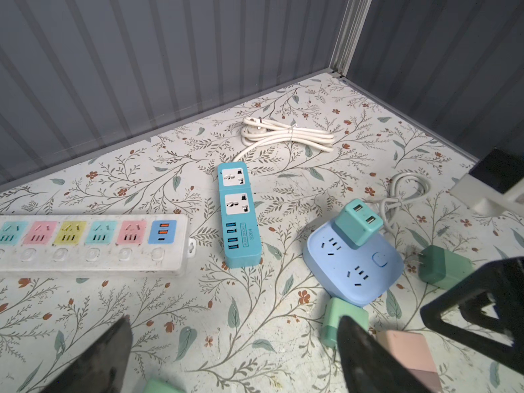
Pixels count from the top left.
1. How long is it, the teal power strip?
approximately 16 centimetres
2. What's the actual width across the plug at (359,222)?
approximately 5 centimetres
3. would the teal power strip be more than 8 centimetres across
no
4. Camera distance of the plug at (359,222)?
approximately 26 centimetres
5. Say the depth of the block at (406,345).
approximately 23 centimetres
